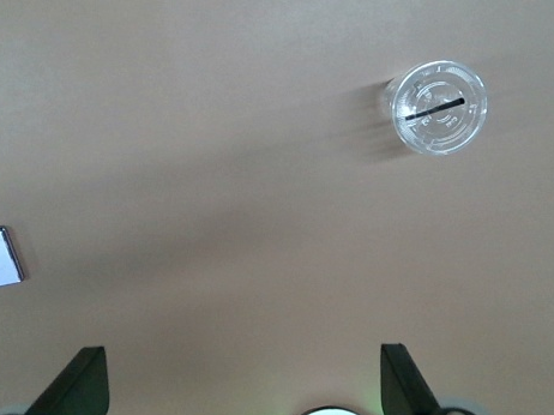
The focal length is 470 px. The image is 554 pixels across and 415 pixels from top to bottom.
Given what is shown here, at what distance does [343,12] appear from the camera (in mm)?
575

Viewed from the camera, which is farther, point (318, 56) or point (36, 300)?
point (36, 300)

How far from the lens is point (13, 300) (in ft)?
2.292

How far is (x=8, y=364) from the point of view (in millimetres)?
731

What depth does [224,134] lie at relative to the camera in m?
0.622

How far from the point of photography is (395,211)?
2.137 feet

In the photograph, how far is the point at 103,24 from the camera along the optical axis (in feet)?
1.906

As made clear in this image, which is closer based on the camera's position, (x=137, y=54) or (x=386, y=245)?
(x=137, y=54)

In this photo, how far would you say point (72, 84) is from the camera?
23.77 inches

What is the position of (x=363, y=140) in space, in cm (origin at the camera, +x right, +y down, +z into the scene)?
(11.7, -9.0, 62.2)

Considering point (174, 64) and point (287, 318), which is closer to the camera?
point (174, 64)

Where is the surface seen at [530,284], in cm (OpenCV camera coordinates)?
(37.1, 11.3, 68.2)

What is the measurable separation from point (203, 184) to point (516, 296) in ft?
1.593

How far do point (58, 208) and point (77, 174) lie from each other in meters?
0.059

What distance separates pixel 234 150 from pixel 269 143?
0.158 ft

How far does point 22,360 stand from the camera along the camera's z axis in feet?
2.391

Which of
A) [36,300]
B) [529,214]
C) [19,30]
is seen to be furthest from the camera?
[36,300]

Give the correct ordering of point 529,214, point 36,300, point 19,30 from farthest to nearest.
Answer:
point 36,300 → point 529,214 → point 19,30

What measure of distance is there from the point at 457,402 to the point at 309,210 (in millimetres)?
396

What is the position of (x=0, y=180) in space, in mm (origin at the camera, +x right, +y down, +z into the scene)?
(-388, -38, 643)

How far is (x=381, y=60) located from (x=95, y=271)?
0.501 metres

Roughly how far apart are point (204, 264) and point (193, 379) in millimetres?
196

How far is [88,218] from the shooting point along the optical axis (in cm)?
65.9
